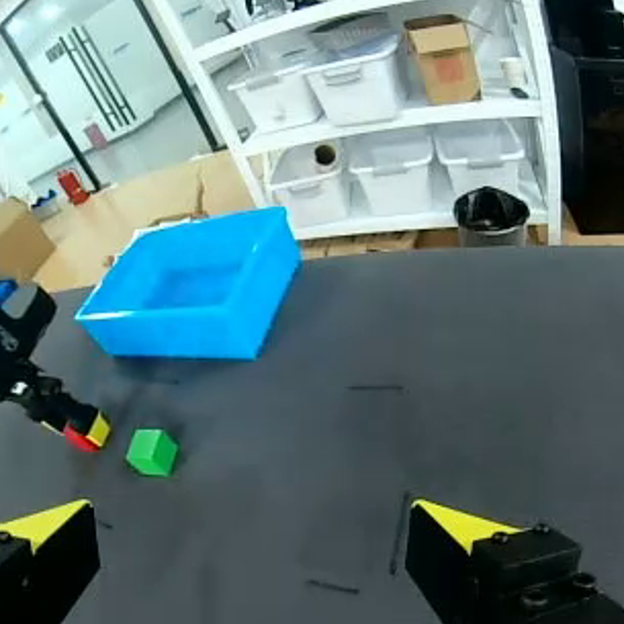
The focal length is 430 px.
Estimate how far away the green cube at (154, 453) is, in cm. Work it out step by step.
Actual span ≈ 4.7 cm
Edges: (125, 453), (179, 453)
Span in the image = 179 − 125 = 54 px
Depth = focal length × actual span ÷ span in the image = 430 × 4.7 ÷ 54 = 37.4 cm
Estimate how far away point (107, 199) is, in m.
3.561
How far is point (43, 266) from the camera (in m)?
3.022
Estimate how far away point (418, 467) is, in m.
0.281
